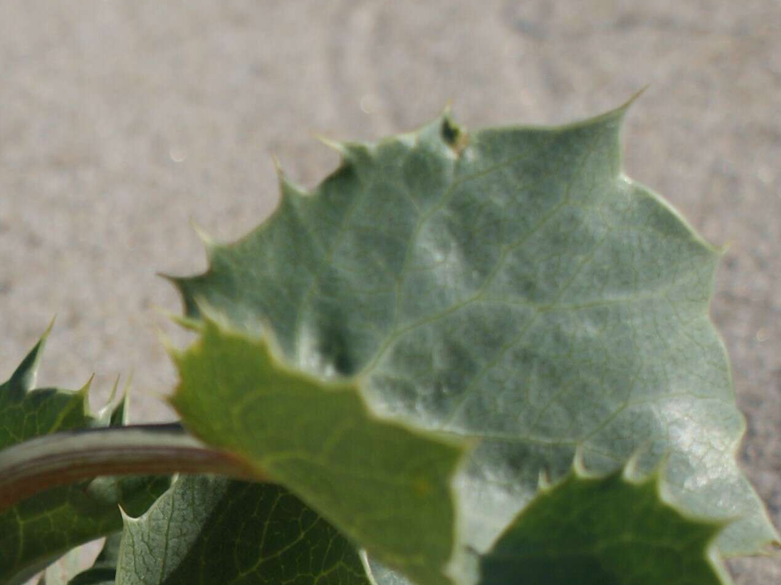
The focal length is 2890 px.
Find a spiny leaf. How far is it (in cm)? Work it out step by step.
Location: (486, 325)
Endpoints: (182, 282), (729, 377)
Size in pixels = √((729 - 182)² + (377 - 282)²) = 555 px
Actual size ≈ 5.4 cm
Distance from the camera = focal length × actual size / size in pixels = 2890 × 5.4 / 555 = 28.1 cm
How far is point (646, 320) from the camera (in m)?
0.281
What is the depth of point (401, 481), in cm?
24.8
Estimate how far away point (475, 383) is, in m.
0.279
